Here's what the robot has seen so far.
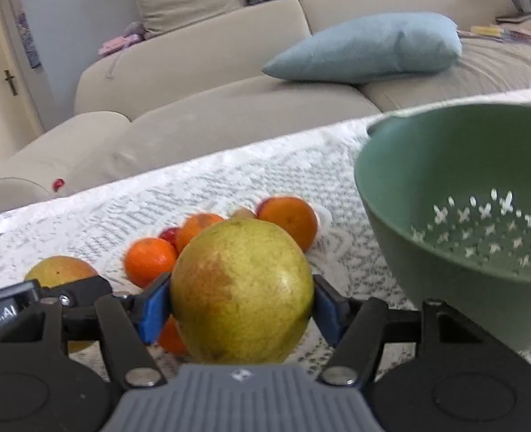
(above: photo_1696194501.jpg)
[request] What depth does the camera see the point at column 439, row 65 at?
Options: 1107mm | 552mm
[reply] 552mm
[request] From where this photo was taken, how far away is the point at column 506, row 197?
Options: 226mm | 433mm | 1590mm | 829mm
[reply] 226mm
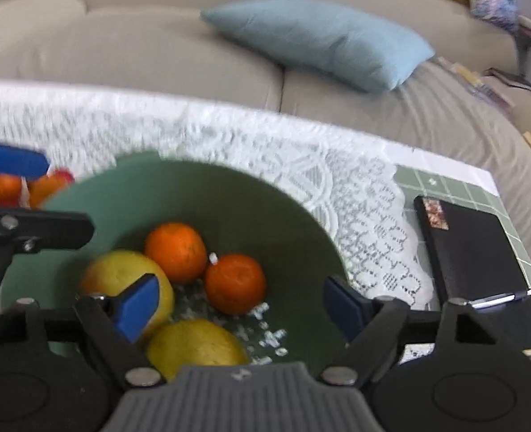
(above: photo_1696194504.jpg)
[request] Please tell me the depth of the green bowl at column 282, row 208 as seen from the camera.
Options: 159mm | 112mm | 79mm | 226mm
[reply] 226mm
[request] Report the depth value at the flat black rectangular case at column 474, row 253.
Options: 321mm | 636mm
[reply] 321mm
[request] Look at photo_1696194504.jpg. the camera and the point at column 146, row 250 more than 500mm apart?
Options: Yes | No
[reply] No
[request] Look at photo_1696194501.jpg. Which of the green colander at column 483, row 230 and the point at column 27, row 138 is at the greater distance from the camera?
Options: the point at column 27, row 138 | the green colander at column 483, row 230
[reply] the point at column 27, row 138
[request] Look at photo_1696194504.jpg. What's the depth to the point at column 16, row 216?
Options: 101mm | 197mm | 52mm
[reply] 101mm
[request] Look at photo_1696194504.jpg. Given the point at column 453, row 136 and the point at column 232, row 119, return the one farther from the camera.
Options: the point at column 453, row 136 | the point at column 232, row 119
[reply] the point at column 453, row 136
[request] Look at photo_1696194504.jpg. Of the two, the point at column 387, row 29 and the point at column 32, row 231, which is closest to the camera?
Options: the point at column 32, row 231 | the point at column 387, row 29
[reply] the point at column 32, row 231
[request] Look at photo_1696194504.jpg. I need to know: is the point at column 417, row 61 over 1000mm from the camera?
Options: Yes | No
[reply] No
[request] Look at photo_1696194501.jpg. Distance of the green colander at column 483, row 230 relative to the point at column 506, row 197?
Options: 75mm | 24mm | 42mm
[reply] 42mm
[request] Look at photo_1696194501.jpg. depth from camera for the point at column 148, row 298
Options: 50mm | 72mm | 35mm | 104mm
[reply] 104mm
